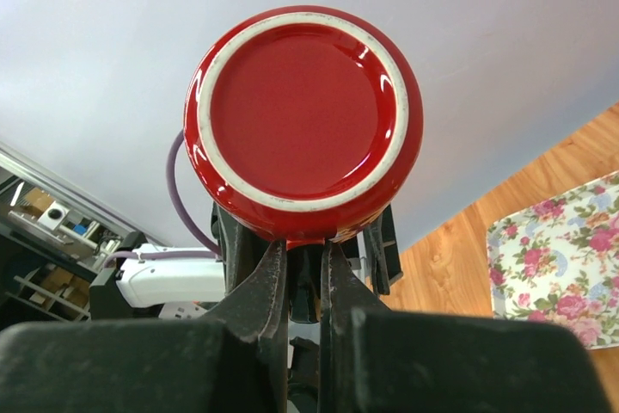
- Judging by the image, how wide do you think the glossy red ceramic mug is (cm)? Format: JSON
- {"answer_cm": 7.8}
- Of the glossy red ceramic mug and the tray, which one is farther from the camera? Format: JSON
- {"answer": "tray"}
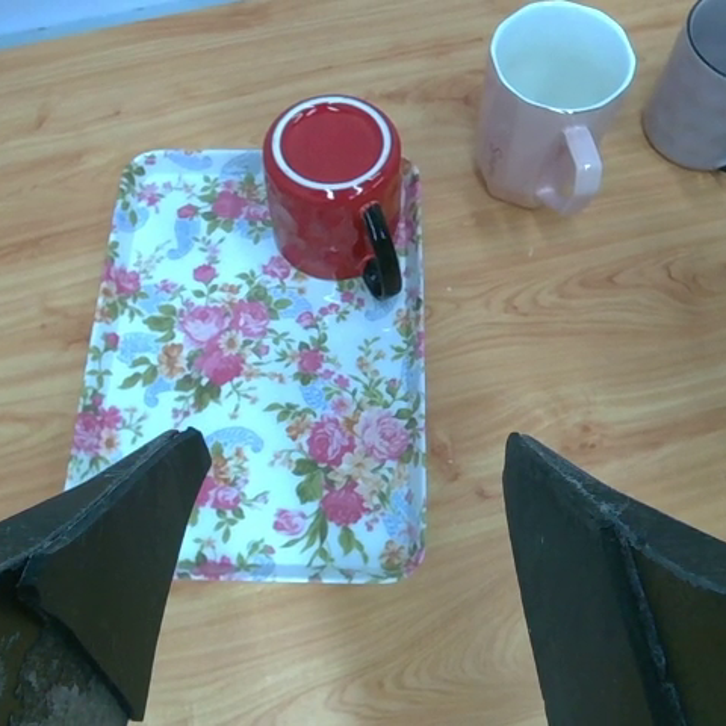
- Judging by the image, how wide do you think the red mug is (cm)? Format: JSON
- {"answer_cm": 7.9}
